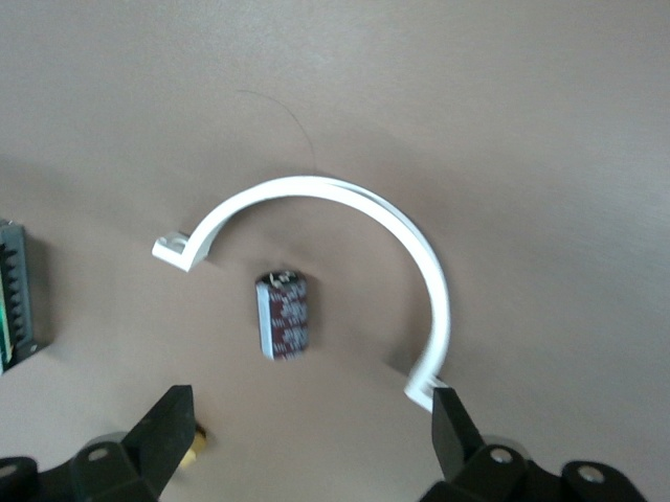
Along the gripper's pointing direction, would the dark brown cylindrical electrolytic capacitor at (280, 290) lie beyond a 40 mm advance? Format: JSON
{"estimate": true}

Must the end effector translate rightward to align with the dark brown cylindrical electrolytic capacitor at (280, 290)? Format: JSON
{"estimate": false}

